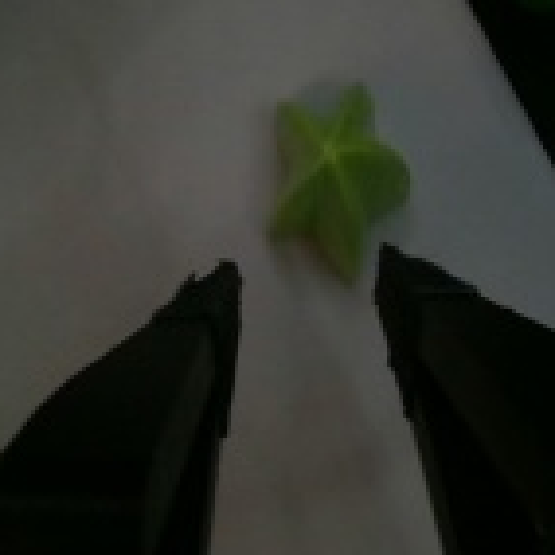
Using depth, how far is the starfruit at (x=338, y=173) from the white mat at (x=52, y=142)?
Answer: 0.101 metres
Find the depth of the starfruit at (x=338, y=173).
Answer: 0.177 metres
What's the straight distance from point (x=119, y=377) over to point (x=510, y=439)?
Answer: 0.056 metres
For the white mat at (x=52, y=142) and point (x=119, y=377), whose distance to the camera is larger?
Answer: The white mat at (x=52, y=142)
